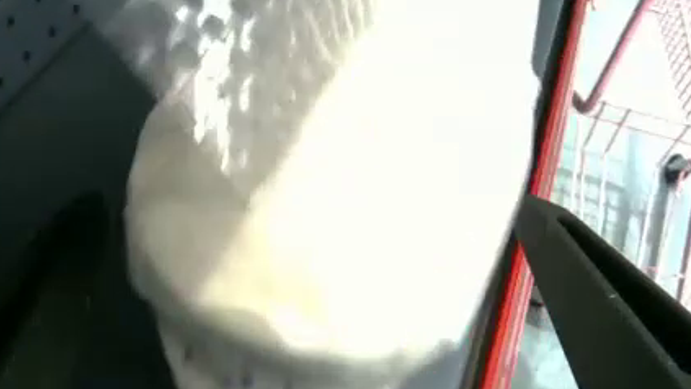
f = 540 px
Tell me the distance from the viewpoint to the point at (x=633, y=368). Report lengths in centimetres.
8.9 cm

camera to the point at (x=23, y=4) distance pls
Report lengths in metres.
0.298 m

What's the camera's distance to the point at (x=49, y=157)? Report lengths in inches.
11.5 in

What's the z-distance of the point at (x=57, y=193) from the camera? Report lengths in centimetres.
28.0 cm

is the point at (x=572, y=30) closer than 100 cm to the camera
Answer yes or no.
Yes

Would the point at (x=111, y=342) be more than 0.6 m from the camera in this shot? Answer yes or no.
No

